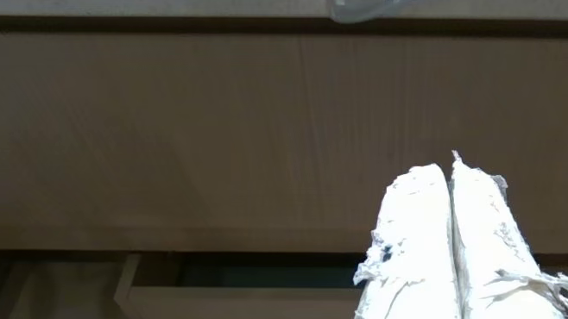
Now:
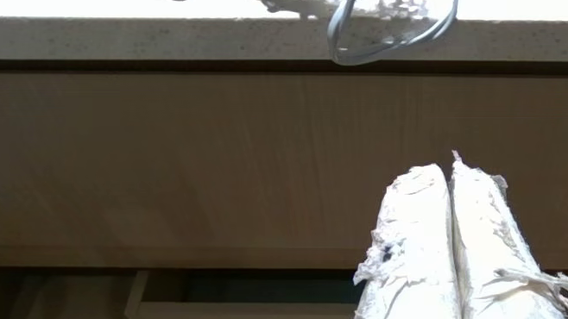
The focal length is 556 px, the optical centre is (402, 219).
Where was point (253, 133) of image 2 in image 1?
[246, 101]
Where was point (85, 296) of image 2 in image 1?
[76, 282]
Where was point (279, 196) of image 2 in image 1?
[274, 171]
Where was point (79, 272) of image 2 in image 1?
[70, 259]
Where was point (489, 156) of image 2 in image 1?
[494, 130]
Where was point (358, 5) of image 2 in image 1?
out of view
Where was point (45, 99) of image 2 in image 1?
[25, 63]
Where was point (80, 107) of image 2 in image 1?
[63, 72]
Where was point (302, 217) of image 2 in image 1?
[299, 195]
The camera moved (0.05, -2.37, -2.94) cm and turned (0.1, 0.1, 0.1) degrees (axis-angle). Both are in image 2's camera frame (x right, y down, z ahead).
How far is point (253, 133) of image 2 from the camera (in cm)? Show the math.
Match in image 1: (246, 101)
Lens distortion: small
With the camera's turn undone = (246, 101) rotated by (-0.1, -0.1, -0.1) degrees = (245, 102)
Disparity in y = 102 − 133 = -31 px
Pixels from centre = 102 − 219 = -117 px
Depth = (focal length × move down − pixels from centre × move ahead) / disparity = (556 × (-2.37) − (-117) × (-2.94)) / (-31) = (-1317.72 − 343.98) / (-31) = -1661.7 / (-31) = 53.6 cm
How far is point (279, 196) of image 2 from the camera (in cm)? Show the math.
Match in image 1: (274, 171)
Lens distortion: small
With the camera's turn undone = (274, 171) rotated by (-0.1, -0.1, -0.1) degrees = (273, 172)
Disparity in y = 172 − 196 = -24 px
Pixels from centre = 172 − 219 = -47 px
Depth = (focal length × move down − pixels from centre × move ahead) / disparity = (556 × (-2.37) − (-47) × (-2.94)) / (-24) = (-1317.72 − 138.18) / (-24) = -1455.9 / (-24) = 60.7 cm
